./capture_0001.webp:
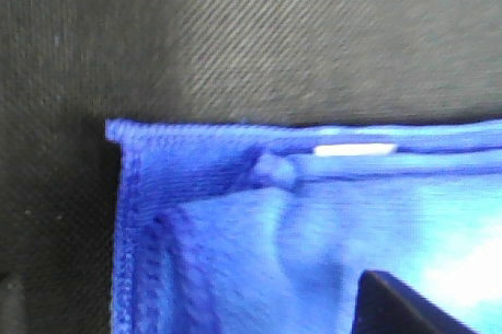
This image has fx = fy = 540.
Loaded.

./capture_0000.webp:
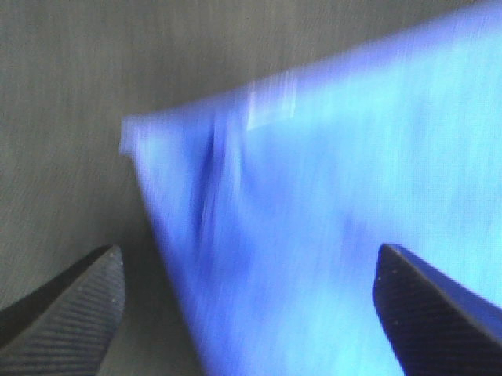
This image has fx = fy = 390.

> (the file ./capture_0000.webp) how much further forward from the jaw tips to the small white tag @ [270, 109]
roughly 8.6 centimetres
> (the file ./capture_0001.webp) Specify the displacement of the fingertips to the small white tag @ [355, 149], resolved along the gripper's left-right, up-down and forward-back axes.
right 4.6 centimetres, up 2.4 centimetres, forward 4.0 centimetres
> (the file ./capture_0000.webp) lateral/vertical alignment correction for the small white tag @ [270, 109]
right 1.2 centimetres, up 3.4 centimetres
